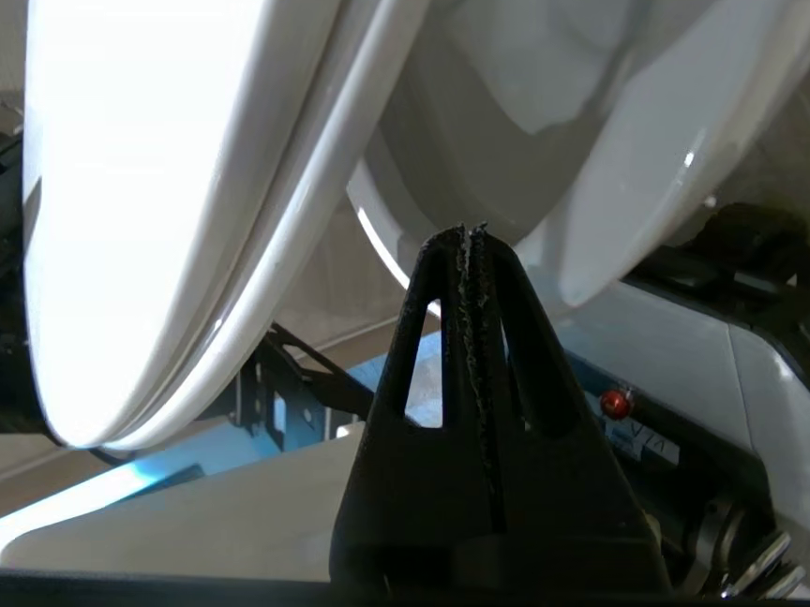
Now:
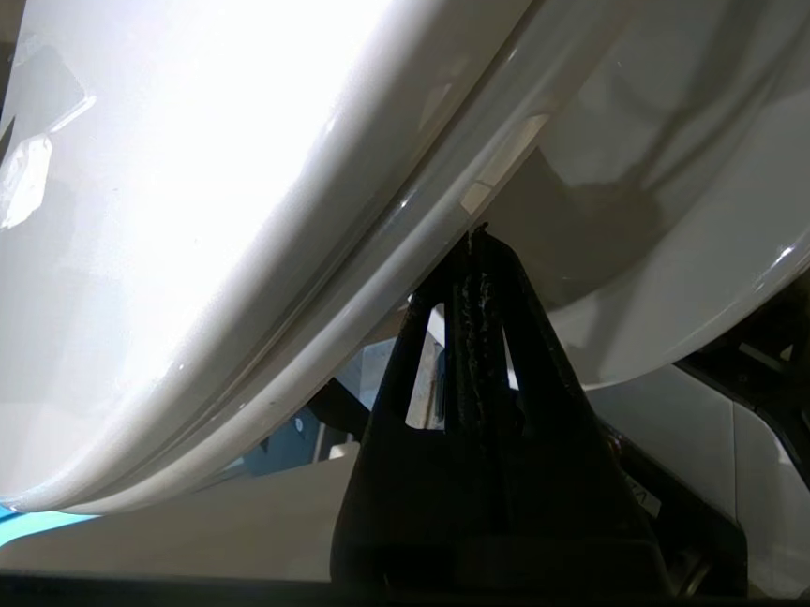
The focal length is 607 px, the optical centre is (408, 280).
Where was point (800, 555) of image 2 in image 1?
out of view
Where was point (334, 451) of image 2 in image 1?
[341, 430]
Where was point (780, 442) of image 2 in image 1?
[780, 356]
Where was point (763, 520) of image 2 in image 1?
[779, 443]
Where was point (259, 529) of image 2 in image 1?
[266, 503]
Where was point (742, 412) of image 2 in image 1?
[739, 334]
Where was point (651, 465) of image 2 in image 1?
[663, 410]
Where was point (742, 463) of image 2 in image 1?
[747, 387]
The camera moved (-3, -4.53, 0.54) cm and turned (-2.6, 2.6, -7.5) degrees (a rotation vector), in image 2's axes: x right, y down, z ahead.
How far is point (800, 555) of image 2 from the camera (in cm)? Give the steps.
Match in image 1: out of view, so can't triangulate
Depth ≈ 40.6 cm
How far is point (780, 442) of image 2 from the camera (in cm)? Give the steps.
Match in image 1: (780, 356)
Lens distortion: small
With the camera's turn undone = (780, 356) rotated by (2.6, -2.6, 7.5) degrees = (730, 371)
Disparity in y = 371 − 442 = -71 px
Pixels from centre = 371 − 280 = 91 px
Depth = (focal length × move down − pixels from centre × move ahead) ÷ disparity = (607 × (-4.53) − 91 × 0.54) ÷ (-71) = (-2749.71 − 49.14) ÷ (-71) = -2798.85 ÷ (-71) = 39.4 cm
